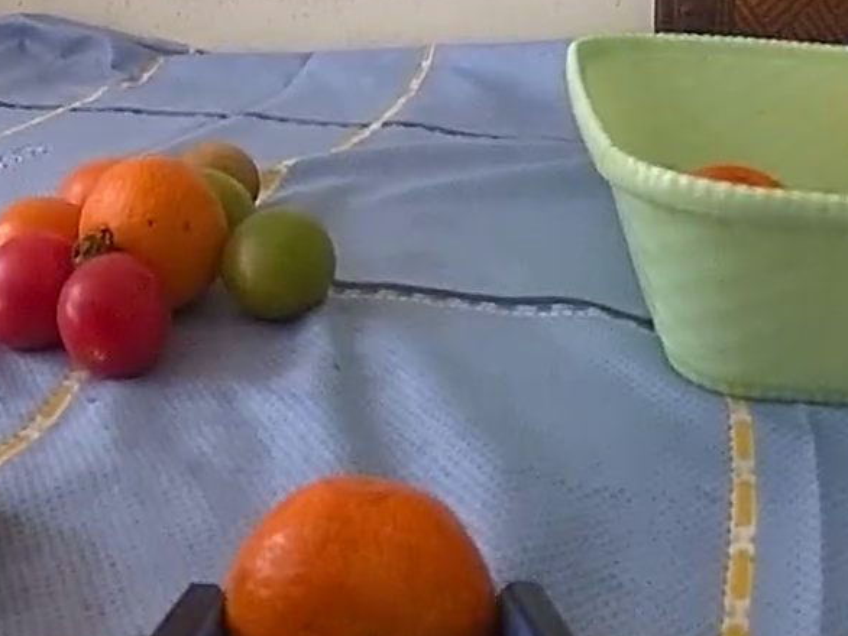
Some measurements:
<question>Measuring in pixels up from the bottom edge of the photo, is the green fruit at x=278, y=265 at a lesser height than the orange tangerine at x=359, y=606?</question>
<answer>no</answer>
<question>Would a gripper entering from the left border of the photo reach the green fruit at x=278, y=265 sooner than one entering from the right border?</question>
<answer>yes</answer>
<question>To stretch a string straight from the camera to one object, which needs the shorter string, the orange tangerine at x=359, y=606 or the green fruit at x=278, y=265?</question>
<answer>the orange tangerine</answer>
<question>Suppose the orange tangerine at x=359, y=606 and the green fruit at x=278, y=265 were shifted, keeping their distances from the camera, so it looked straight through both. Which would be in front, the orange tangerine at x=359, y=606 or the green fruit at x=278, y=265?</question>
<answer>the orange tangerine</answer>
